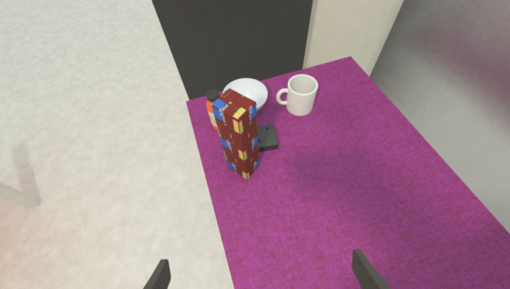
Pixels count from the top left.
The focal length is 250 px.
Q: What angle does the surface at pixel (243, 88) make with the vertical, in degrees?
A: around 36°
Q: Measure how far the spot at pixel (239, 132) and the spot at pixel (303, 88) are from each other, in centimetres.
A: around 33 centimetres
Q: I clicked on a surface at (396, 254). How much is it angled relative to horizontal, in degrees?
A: around 0°
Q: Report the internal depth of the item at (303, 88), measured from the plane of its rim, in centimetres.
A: around 8 centimetres
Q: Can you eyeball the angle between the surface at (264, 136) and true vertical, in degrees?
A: around 90°
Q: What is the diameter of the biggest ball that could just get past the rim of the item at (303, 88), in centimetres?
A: around 7 centimetres
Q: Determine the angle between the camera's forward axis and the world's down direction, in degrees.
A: around 33°
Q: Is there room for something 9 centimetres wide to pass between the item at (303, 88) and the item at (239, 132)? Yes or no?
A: yes
